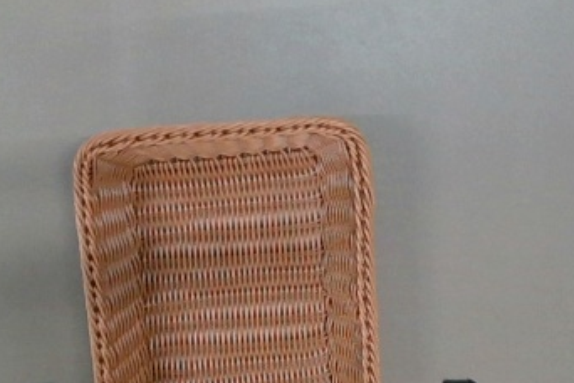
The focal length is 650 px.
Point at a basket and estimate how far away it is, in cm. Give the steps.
Pixel: (225, 234)
Opposite edges: (90, 324), (375, 305)
Apparent size = √((375 − 90)² + (324 − 305)²) = 286 px
True size ≈ 24.5 cm
Depth = focal length × true size ÷ apparent size = 650 × 24.5 ÷ 286 = 55.7 cm
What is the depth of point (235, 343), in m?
0.615
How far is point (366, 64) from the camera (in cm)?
58.8
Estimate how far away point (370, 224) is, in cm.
54.6
